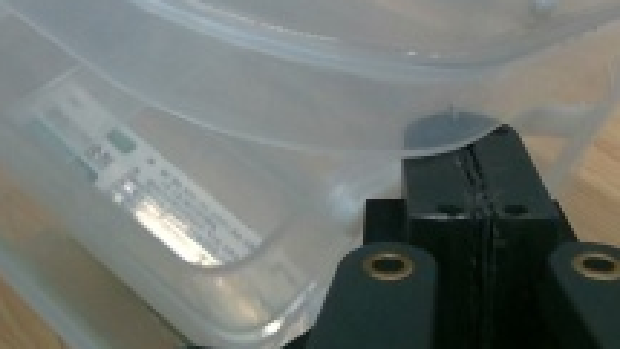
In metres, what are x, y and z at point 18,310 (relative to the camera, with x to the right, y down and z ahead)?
(-0.118, 0.055, 0.281)

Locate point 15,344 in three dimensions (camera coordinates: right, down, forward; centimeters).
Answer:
(-11.4, 6.7, 27.2)

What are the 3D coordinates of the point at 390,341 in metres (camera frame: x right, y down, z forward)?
(0.008, 0.016, 0.062)

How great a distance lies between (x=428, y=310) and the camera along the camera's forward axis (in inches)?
2.61

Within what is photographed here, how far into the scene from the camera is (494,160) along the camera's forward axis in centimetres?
10.3

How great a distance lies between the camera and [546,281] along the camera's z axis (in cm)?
7.2

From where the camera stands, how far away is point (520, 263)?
0.266 feet

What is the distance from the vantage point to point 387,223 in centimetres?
9.4

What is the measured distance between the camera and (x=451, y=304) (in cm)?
8.4

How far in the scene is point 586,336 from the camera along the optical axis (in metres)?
0.061

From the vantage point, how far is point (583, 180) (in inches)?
11.21

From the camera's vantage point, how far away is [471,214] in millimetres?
83
